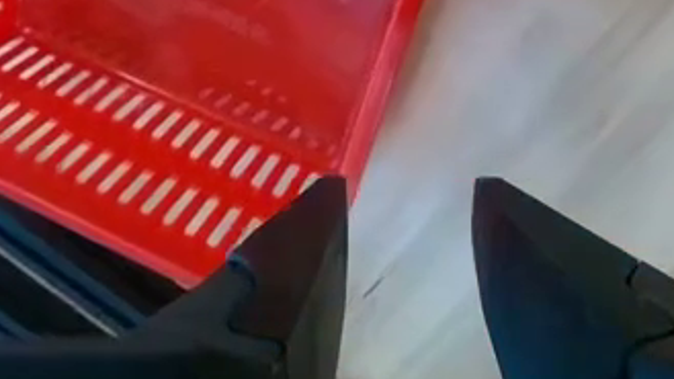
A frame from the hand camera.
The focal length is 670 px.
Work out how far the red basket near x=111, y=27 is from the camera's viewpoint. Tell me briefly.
I'd say 21.8 cm.
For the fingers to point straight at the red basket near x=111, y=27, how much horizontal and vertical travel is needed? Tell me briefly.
Move the gripper 9.3 cm left and 0.2 cm up.
